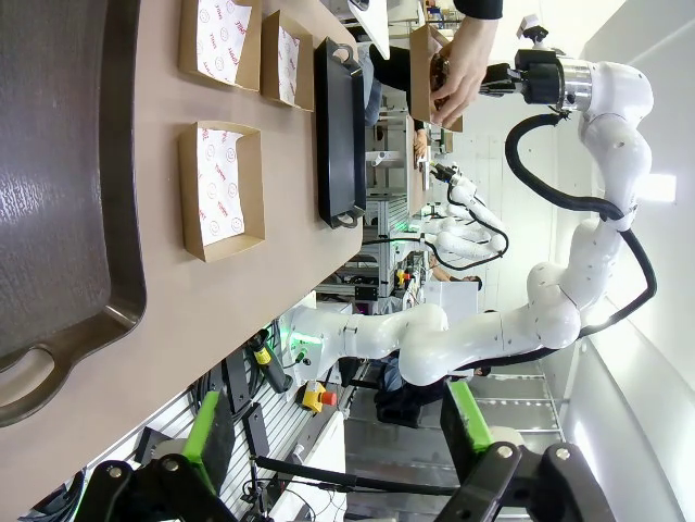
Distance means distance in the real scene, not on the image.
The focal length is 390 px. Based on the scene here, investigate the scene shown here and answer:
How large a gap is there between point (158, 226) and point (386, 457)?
12.856 ft

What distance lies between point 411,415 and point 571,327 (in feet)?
10.284

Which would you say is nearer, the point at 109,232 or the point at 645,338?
the point at 109,232

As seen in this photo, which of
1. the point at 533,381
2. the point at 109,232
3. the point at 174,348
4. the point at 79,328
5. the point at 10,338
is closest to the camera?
the point at 10,338

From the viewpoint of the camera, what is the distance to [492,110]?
4.320m

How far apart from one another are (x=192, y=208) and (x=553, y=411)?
514.3cm

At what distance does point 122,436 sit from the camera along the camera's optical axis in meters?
0.297

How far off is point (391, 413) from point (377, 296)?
1576 mm

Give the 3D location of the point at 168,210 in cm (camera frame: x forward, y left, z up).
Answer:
(36.3, 17.8, 5.5)

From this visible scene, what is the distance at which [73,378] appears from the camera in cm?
25.1

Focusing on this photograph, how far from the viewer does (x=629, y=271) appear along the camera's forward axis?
8.658 ft

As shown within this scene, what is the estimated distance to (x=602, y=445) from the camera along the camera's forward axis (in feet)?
8.985

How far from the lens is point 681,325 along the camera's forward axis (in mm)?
1814

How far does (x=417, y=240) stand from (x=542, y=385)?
3.510 m

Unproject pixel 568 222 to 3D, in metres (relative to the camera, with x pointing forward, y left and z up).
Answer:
(4.083, -2.600, 0.508)

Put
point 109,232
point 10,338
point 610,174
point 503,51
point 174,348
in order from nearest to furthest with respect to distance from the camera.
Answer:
point 10,338, point 109,232, point 174,348, point 610,174, point 503,51

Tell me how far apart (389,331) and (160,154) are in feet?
2.379

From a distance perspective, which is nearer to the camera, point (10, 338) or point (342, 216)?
point (10, 338)

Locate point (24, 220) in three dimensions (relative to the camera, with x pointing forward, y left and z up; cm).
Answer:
(20.4, 22.3, 3.1)

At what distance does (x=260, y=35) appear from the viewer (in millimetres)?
487

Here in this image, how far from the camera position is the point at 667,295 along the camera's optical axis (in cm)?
203.1

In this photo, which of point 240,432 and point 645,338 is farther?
point 645,338

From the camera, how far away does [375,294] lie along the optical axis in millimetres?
2549
